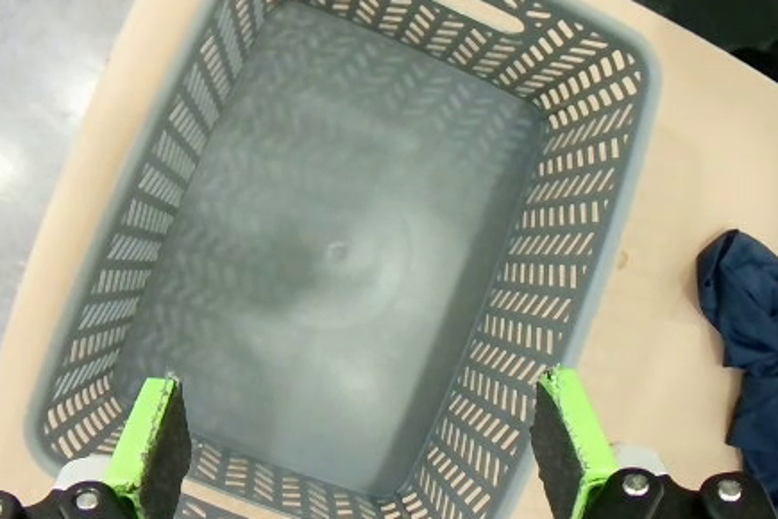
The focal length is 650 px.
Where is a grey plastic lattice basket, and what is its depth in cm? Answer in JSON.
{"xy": [356, 238], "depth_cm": 40.2}
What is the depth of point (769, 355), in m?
0.391
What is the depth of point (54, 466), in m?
0.258
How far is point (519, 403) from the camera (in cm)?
30.5
